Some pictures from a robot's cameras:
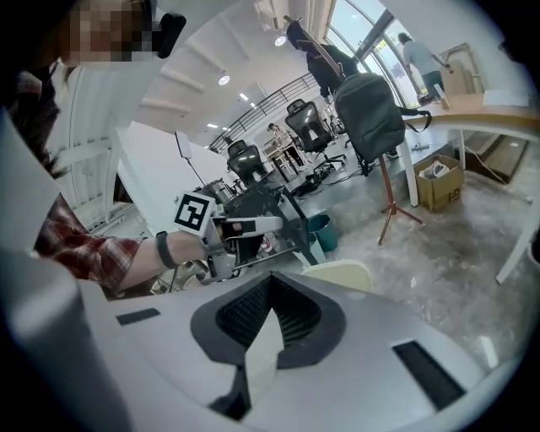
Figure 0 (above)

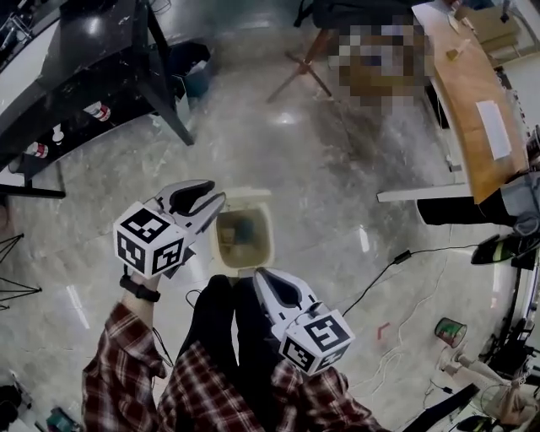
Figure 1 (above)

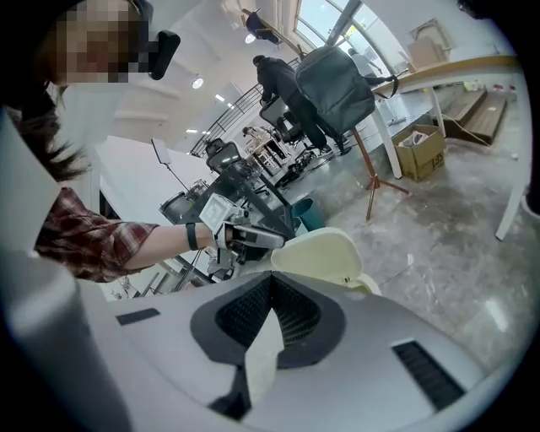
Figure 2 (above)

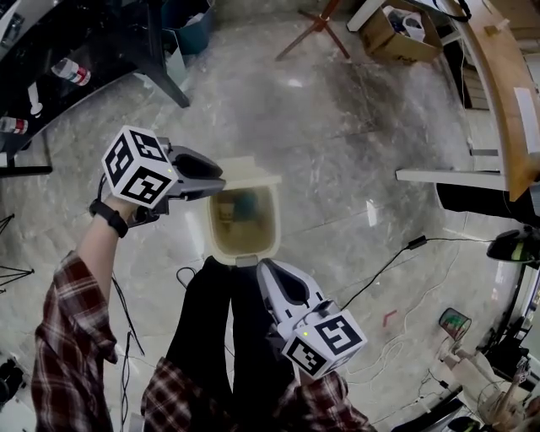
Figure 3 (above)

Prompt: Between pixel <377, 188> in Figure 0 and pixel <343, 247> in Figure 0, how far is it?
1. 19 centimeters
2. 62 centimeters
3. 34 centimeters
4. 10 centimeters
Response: 2. 62 centimeters

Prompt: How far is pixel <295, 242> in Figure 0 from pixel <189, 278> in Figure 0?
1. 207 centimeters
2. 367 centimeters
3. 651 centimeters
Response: 1. 207 centimeters

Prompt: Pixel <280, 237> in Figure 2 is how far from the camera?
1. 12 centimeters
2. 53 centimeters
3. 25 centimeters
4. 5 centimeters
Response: 3. 25 centimeters

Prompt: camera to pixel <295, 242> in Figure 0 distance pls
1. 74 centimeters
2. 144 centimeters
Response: 1. 74 centimeters

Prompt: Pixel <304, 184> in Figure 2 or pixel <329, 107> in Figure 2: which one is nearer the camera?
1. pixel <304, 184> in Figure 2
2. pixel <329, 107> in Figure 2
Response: 2. pixel <329, 107> in Figure 2

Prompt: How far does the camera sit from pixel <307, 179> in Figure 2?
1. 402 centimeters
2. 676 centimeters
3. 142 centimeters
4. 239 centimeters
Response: 3. 142 centimeters

